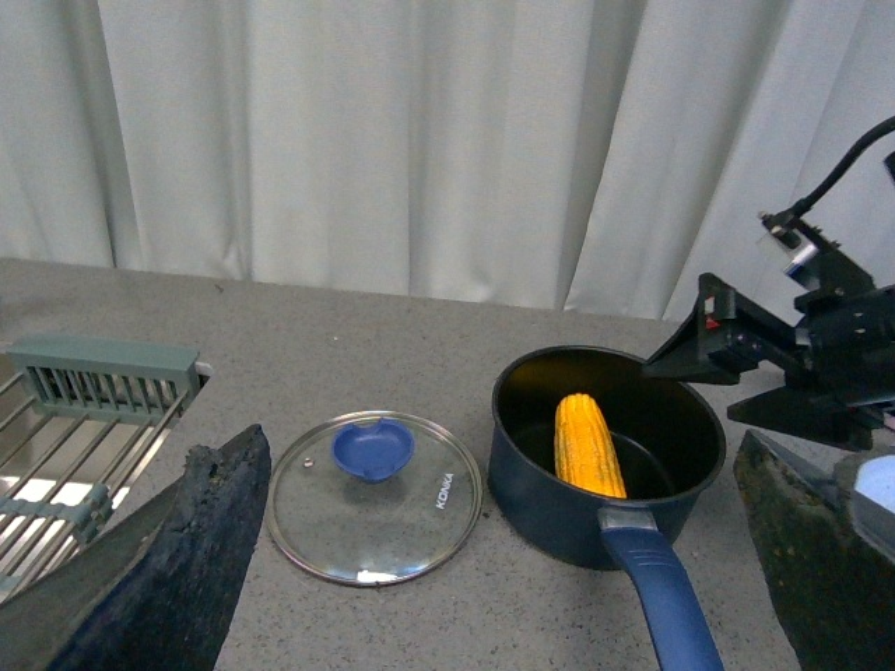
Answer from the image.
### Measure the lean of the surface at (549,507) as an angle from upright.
5°

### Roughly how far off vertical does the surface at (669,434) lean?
7°

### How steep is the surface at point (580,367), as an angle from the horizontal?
86°

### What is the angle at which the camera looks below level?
33°

